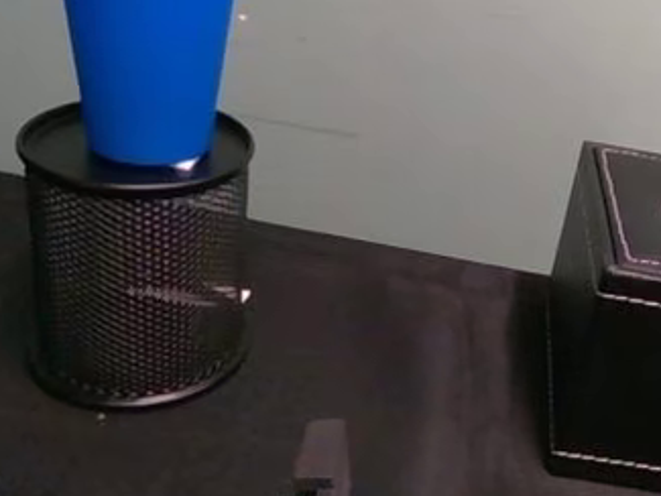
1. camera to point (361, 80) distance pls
27.1 inches
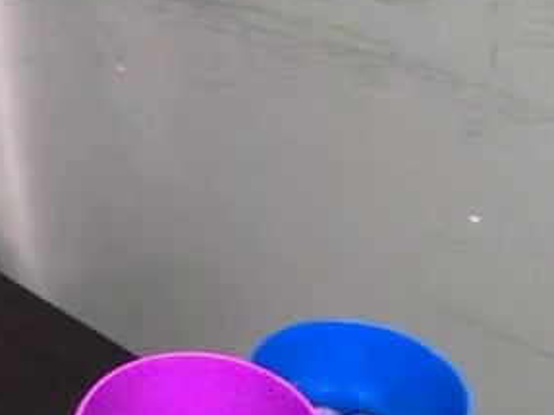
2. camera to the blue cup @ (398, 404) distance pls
9.9 inches
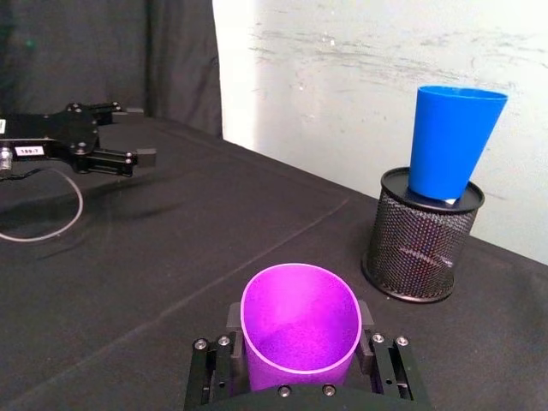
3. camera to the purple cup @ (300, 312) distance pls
6.8 inches
